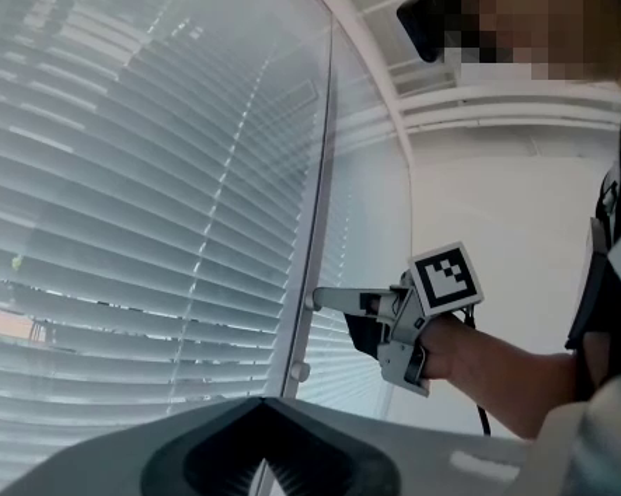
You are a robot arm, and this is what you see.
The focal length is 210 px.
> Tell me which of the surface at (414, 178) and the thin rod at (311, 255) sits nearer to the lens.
thin rod at (311, 255)
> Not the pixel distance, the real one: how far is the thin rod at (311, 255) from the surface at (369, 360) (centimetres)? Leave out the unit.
52.2
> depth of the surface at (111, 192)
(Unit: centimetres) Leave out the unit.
13.4
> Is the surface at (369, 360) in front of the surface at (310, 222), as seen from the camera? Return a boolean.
false
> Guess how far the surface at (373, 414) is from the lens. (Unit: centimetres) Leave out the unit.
79.1
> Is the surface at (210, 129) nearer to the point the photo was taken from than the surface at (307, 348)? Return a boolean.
true
